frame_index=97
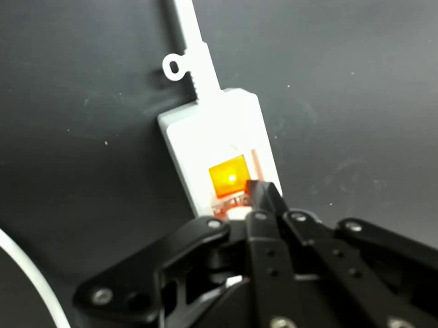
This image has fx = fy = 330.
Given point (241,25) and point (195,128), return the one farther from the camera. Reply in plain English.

As for point (241,25) and point (195,128), the farther away is point (241,25).

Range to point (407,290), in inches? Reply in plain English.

The camera sees point (407,290) at a depth of 4.4 inches.

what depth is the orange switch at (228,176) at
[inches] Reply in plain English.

From the look of it, the orange switch at (228,176) is 7.3 inches from the camera.

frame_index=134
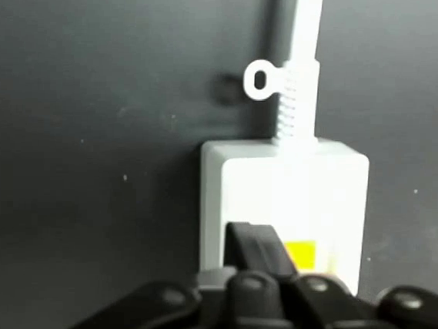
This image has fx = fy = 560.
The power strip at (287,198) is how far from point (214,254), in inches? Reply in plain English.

Point (214,254) and the power strip at (287,198) are 1.3 inches apart.

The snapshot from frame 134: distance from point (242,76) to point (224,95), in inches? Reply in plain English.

The direct distance between point (242,76) and point (224,95) works out to 0.4 inches.

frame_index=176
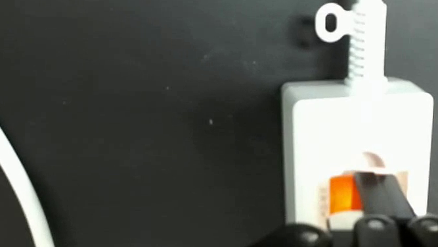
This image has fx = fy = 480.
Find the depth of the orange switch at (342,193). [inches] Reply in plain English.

The estimated depth of the orange switch at (342,193) from the camera is 6.7 inches.

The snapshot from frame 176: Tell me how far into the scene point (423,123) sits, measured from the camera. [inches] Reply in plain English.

The distance between the lens and point (423,123) is 6.5 inches.

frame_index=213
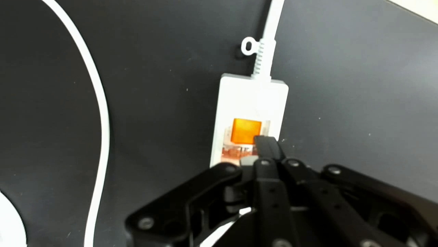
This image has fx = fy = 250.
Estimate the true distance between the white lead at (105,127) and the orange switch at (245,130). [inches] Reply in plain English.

The distance of the white lead at (105,127) from the orange switch at (245,130) is about 5.1 inches.

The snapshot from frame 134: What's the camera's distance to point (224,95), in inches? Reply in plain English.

The estimated depth of point (224,95) from the camera is 8.7 inches.

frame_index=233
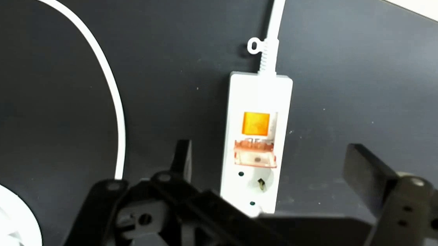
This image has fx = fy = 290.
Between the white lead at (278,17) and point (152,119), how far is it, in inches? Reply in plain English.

distance from point (152,119) to the white lead at (278,17) is roughly 5.9 inches

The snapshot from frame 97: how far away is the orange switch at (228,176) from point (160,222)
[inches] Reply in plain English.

The direct distance between point (160,222) and the orange switch at (228,176) works out to 2.6 inches.

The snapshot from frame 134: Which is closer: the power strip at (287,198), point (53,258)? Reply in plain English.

The nearer to the camera, of the power strip at (287,198) and point (53,258), is the power strip at (287,198).

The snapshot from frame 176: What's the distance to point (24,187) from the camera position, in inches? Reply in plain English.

The camera is separated from point (24,187) by 8.2 inches.

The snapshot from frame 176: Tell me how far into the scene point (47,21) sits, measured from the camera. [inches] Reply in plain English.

In camera coordinates, point (47,21) has a depth of 7.7 inches.

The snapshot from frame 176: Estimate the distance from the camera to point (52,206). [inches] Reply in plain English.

Point (52,206) appears at a camera distance of 8.5 inches.

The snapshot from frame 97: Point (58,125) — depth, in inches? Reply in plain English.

The distance between the lens and point (58,125) is 7.3 inches.

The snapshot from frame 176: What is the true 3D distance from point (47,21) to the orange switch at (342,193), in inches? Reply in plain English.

distance from point (47,21) to the orange switch at (342,193) is roughly 5.1 inches

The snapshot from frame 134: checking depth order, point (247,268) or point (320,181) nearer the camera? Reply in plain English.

Looking at point (247,268) and point (320,181), what sits nearer the lens is point (247,268).

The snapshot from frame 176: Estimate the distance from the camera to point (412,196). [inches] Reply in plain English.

The estimated depth of point (412,196) from the camera is 6.7 inches.

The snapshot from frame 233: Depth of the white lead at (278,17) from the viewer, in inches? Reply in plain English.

From the look of it, the white lead at (278,17) is 9.5 inches from the camera.

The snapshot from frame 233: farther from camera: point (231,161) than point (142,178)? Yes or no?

No

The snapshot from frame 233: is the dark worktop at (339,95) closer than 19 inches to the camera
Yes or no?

Yes

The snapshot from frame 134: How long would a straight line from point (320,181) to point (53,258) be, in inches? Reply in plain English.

Straight-line distance, point (320,181) to point (53,258): 4.3 inches.

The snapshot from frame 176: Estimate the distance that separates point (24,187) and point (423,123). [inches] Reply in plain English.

In the real scene, point (24,187) and point (423,123) are separated by 6.3 inches, point to point.

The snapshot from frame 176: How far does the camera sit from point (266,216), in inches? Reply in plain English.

From the lens, point (266,216) is about 8.5 inches away.

